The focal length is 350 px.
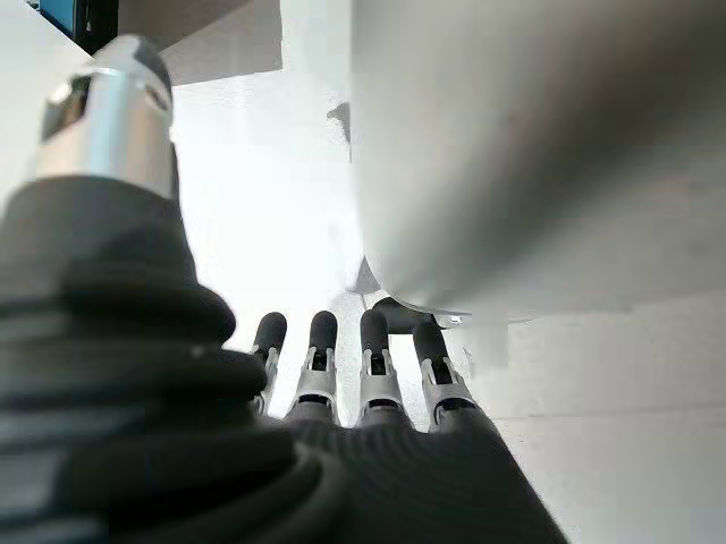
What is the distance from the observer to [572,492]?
1.411 ft

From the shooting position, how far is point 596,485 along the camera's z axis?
1.401 ft

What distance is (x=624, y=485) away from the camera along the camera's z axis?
42.3 centimetres

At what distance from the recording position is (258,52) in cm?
53.5

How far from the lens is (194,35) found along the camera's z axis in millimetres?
536

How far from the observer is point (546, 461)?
1.448 feet

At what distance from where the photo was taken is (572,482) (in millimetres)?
432
